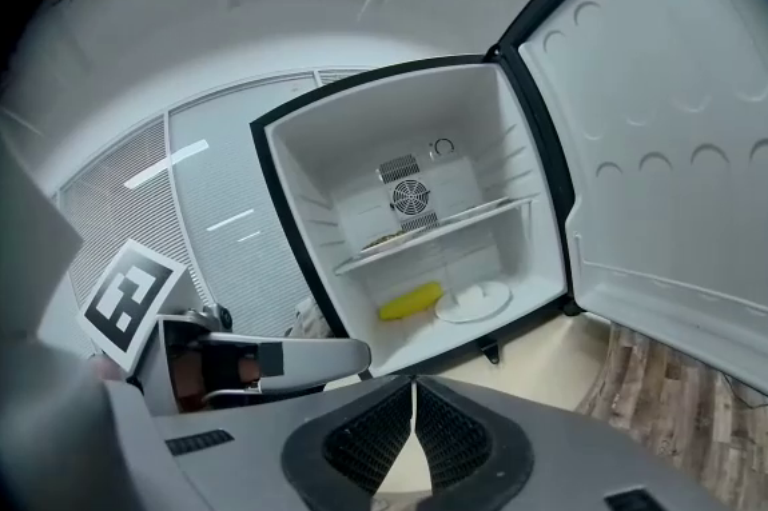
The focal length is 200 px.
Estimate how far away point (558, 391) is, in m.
0.207
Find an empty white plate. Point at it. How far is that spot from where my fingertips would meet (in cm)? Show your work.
Where the fingertips would meet: at (401, 374), depth: about 10.7 cm
Empty white plate: at (477, 299), depth: about 38.8 cm
Forward = object depth - fingertip depth = 38.8 - 10.7 = 28.1 cm
Right of the fingertips: about 13.2 cm
Down from the fingertips: about -1.3 cm
Total distance = sqrt(forward^2 + right^2 + down^2) = sqrt(28.1^2 + 13.2^2 + (-1.3)^2) = 31.1 cm
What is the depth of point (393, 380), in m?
0.097
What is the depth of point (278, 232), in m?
0.875
